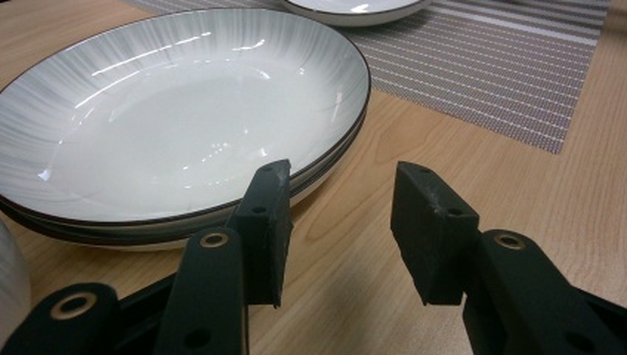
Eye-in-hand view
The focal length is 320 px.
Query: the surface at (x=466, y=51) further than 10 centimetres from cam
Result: yep
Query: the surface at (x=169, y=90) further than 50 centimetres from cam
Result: nope
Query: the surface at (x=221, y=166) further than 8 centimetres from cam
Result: yep
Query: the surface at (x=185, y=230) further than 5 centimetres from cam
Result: yep
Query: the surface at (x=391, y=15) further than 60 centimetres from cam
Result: nope
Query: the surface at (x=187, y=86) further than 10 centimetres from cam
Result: yep
